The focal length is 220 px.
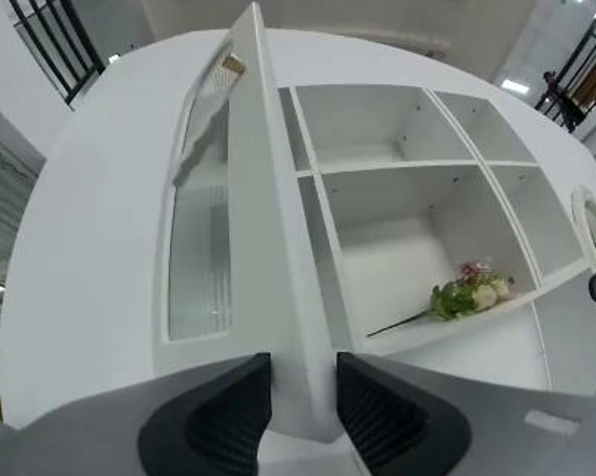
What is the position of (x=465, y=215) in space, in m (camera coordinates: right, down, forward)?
(0.424, -0.063, 0.490)

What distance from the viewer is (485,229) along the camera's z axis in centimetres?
42.9

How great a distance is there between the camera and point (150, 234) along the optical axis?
1.927 ft

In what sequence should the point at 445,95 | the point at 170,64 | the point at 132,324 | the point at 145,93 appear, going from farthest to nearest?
1. the point at 170,64
2. the point at 145,93
3. the point at 445,95
4. the point at 132,324

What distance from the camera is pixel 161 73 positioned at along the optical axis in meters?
1.031

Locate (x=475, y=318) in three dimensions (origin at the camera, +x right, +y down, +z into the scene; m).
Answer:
(0.282, 0.125, 0.285)

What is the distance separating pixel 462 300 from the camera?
34.2 cm

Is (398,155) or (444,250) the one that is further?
(398,155)

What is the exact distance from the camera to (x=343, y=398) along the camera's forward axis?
82 millimetres

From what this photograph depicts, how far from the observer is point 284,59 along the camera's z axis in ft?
3.362

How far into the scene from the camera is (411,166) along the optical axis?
0.413 metres

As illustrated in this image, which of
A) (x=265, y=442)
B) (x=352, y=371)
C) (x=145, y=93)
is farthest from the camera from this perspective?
(x=145, y=93)

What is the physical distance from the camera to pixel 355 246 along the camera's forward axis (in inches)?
22.87

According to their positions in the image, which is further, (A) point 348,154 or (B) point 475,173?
(A) point 348,154

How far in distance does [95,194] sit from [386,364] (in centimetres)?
100.6

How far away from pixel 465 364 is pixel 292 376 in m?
0.631

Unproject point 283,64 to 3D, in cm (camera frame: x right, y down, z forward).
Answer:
(-7.7, -89.9, 99.9)

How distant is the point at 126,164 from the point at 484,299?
112.0cm

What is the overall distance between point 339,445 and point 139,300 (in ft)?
2.016

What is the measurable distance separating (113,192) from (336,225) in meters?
0.771

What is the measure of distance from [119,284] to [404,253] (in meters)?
0.801

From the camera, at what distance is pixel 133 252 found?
0.564 meters

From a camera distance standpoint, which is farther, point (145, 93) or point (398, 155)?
point (145, 93)
